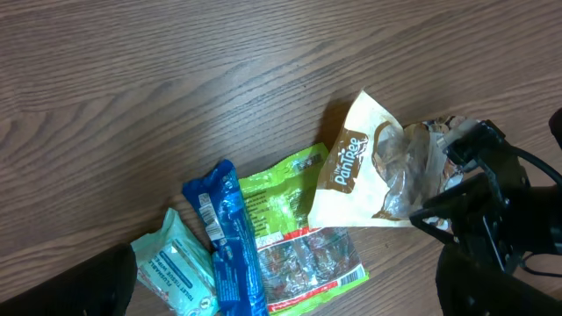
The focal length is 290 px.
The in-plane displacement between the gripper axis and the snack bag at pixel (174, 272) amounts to 10.6 centimetres to the left and 15.2 centimetres down.
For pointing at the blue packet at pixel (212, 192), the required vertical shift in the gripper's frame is down.
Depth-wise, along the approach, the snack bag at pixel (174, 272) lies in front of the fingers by 13.1 centimetres.
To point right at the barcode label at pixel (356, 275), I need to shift 8.9 centimetres to the right and 20.3 centimetres down.
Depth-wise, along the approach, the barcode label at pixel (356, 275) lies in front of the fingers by 17.4 centimetres.
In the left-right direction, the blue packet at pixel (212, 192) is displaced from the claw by 6.9 centimetres to the left.
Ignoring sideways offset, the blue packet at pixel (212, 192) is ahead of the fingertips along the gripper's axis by 16.7 centimetres.
